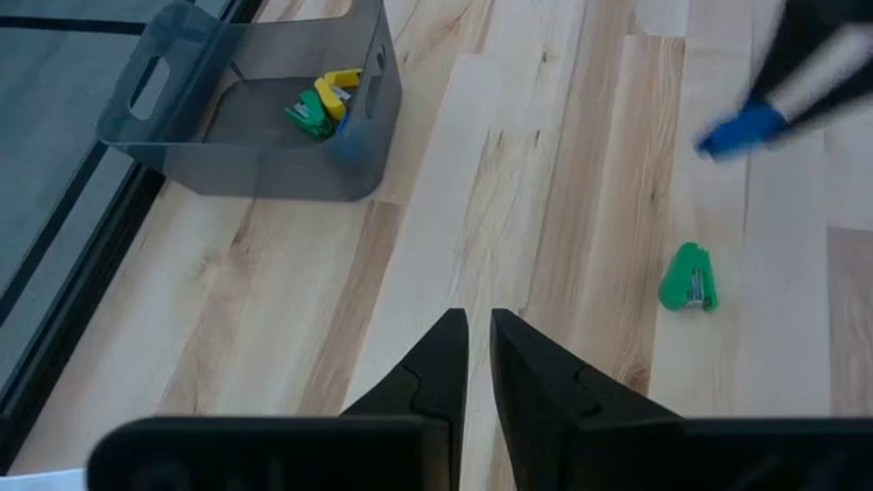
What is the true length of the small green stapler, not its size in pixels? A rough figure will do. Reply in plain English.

Maybe 4 cm.

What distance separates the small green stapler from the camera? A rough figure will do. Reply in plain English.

25 cm or so.

